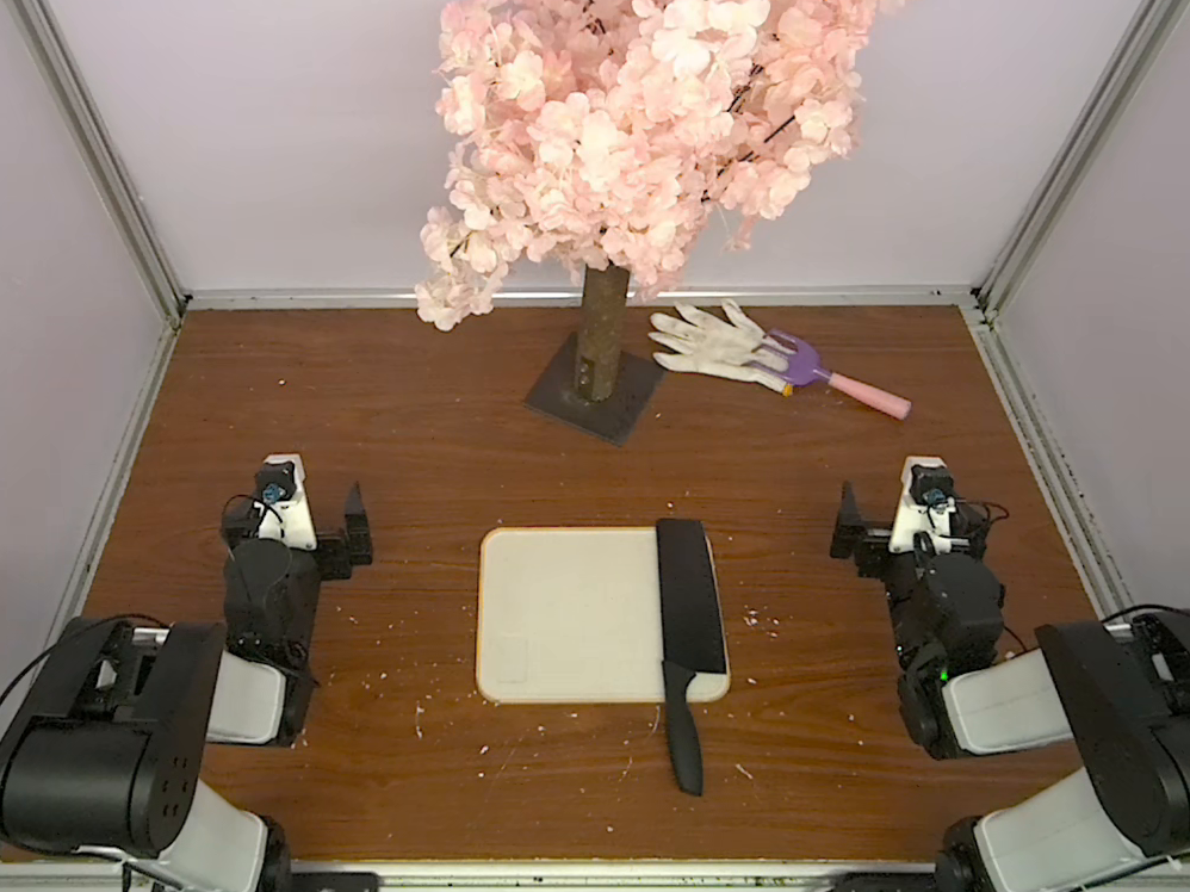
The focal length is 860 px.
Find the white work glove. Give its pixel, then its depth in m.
(687, 336), 1.187 m
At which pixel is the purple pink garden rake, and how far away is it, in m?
(805, 367), 1.136 m
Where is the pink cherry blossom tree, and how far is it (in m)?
(621, 87), 0.617 m
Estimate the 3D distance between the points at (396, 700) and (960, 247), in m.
0.955
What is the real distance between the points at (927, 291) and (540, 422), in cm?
62.3
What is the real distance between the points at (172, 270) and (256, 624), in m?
0.722
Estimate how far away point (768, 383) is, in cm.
113.5
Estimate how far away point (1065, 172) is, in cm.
106.9
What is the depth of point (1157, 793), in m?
0.445
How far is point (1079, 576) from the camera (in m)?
0.965
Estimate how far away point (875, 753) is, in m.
0.843
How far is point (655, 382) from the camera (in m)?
1.143
